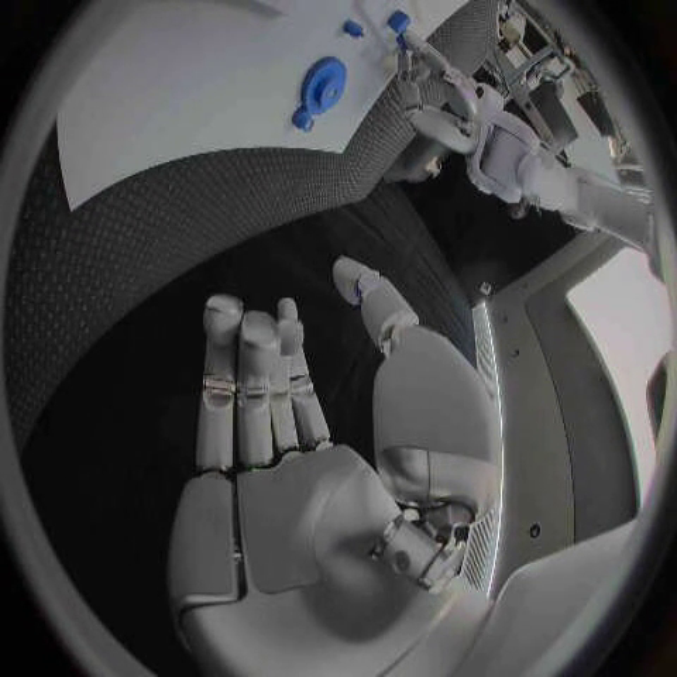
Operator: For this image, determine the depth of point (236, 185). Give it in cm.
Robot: 18.8 centimeters
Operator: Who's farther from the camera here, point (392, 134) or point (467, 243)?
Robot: Point (467, 243)
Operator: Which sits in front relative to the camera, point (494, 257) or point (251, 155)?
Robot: Point (251, 155)
